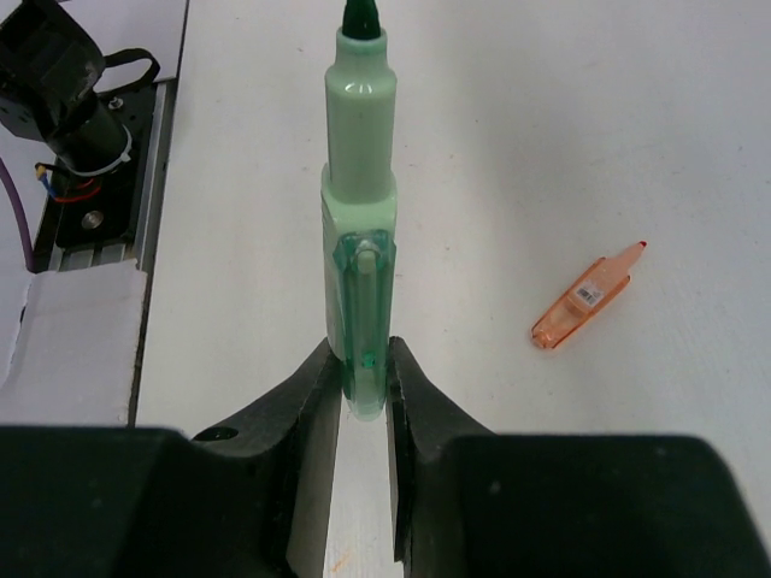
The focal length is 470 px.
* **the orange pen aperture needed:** 2.5 cm
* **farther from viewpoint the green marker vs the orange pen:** The orange pen
